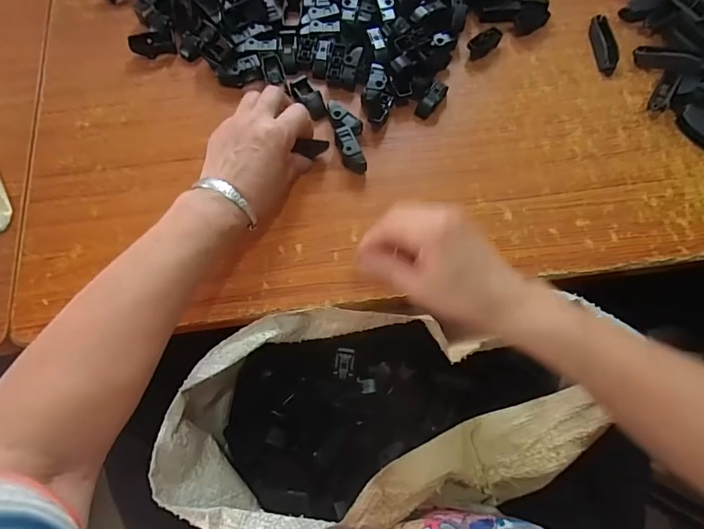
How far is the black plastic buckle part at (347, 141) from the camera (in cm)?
46.5
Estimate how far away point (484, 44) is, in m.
0.495
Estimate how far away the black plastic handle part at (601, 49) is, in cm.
50.4
